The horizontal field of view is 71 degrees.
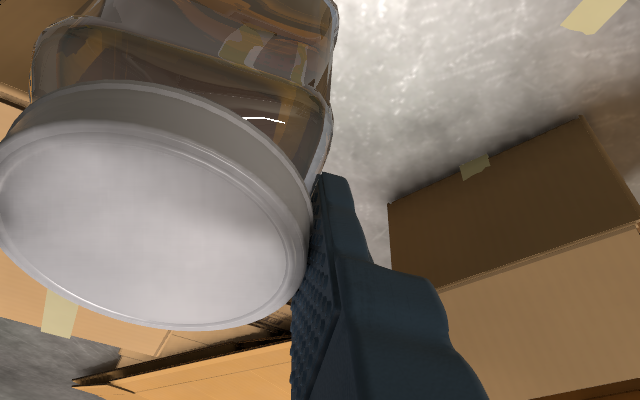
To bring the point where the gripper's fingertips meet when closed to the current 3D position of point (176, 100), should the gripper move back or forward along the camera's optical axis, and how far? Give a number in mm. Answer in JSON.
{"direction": "back", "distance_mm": 56}

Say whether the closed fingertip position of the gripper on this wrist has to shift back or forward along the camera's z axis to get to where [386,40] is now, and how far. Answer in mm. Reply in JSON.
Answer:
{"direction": "forward", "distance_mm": 168}

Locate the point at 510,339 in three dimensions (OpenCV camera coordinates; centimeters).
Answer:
(12.5, 9.2, 29.8)

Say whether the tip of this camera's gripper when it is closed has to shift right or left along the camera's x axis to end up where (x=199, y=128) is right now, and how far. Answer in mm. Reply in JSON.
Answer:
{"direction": "left", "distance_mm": 17}

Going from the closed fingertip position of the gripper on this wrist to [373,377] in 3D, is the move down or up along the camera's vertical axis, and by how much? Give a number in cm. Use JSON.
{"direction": "down", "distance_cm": 1.9}

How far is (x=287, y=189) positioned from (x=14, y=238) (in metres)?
0.066

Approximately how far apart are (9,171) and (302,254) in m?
0.062

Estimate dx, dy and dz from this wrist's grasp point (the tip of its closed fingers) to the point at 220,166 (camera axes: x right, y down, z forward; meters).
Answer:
(-0.013, -0.011, -0.058)

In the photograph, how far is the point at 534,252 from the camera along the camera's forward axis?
0.296 meters

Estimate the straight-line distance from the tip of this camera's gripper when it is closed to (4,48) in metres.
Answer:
0.203

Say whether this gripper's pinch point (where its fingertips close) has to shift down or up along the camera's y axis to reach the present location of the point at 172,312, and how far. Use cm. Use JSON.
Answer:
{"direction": "down", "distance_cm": 2.6}

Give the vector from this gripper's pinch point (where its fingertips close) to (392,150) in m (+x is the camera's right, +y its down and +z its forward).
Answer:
(0.066, -0.046, 0.235)

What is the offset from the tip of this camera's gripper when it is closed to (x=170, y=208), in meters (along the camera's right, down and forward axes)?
(-0.026, -0.003, -0.049)

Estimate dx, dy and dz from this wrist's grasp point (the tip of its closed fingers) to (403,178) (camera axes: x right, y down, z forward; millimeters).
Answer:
(80, -24, 256)

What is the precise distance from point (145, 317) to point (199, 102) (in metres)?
0.070

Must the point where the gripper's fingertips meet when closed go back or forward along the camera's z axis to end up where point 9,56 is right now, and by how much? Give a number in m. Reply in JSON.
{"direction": "forward", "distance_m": 0.091}

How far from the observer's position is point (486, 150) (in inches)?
14.72

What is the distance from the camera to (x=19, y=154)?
0.284 feet

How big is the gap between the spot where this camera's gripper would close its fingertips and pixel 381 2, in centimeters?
20.5

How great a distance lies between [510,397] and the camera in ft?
0.972
